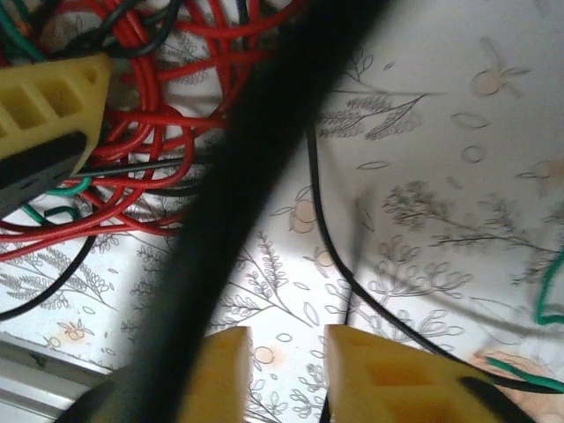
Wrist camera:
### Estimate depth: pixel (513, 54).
10.6 centimeters

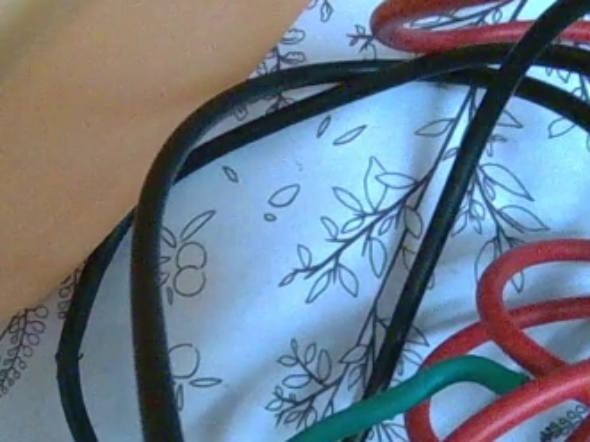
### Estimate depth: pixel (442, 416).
10.0 centimeters

